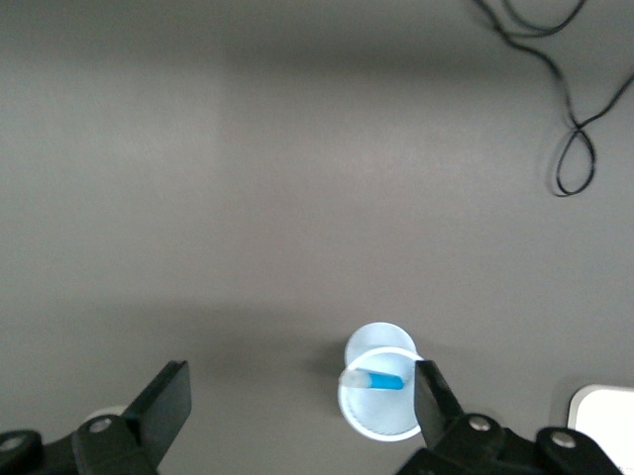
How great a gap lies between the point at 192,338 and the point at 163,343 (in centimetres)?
3.6

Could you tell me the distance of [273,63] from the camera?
0.432m

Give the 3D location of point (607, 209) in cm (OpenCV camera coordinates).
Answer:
(32.4, -3.3, 42.7)

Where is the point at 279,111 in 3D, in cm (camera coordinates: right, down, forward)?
(-4.5, -14.5, 43.5)

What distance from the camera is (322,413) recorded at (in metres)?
0.455

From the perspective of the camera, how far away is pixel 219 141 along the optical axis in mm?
440

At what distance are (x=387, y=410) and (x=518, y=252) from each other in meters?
0.228

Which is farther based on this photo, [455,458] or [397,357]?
[397,357]

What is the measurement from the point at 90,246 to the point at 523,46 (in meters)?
0.547

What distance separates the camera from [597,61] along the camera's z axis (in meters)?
0.417

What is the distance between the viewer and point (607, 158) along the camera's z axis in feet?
1.389

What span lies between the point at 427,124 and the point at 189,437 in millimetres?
466

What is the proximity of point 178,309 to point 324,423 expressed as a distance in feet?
0.723

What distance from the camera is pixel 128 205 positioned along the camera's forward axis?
1.473ft

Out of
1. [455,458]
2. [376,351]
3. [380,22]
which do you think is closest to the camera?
[455,458]

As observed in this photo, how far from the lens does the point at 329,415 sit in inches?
17.90

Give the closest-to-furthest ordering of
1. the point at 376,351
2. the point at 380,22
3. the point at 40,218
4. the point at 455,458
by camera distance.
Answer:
the point at 455,458 < the point at 376,351 < the point at 380,22 < the point at 40,218

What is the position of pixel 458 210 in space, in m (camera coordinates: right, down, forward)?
(0.157, -0.033, 0.434)

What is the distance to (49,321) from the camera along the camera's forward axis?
0.462 metres

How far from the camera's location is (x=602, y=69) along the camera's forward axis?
0.418m

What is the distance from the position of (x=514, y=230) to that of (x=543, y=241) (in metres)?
0.035

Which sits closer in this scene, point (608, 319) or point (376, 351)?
point (376, 351)
